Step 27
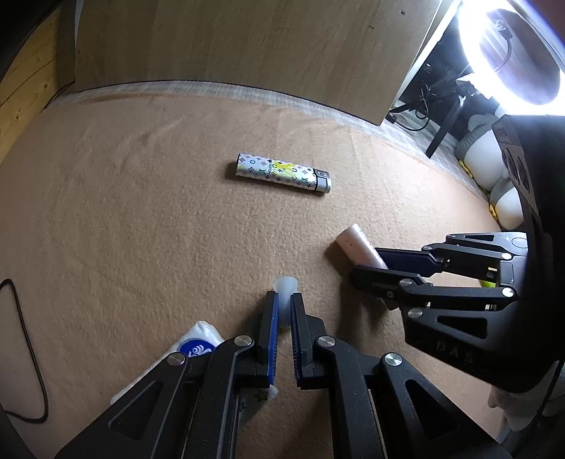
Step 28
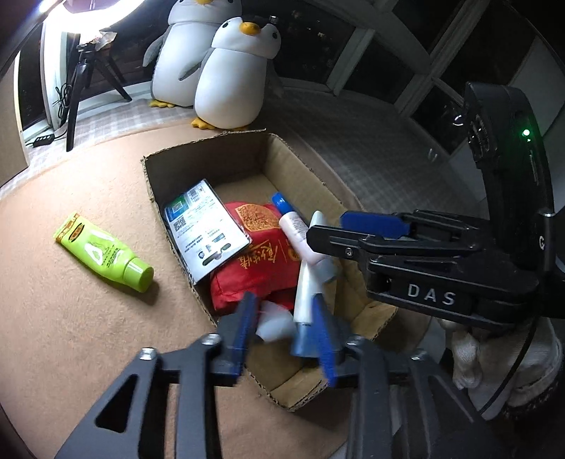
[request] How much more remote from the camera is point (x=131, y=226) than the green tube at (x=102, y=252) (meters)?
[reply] 0.039
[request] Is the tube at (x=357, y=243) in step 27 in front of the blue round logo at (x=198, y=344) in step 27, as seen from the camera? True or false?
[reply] False
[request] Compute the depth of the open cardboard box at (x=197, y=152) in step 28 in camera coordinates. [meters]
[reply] 0.219
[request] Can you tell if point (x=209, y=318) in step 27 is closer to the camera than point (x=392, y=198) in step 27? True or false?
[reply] True
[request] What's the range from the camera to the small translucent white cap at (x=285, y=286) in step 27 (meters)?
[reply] 0.129
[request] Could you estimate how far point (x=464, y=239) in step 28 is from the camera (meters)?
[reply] 0.108
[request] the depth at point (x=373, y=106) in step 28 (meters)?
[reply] 0.864
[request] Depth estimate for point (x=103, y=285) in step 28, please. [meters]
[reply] 0.159
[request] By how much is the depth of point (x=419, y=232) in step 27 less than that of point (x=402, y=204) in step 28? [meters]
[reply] 0.213
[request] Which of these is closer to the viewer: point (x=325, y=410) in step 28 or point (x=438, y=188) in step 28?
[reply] point (x=325, y=410) in step 28
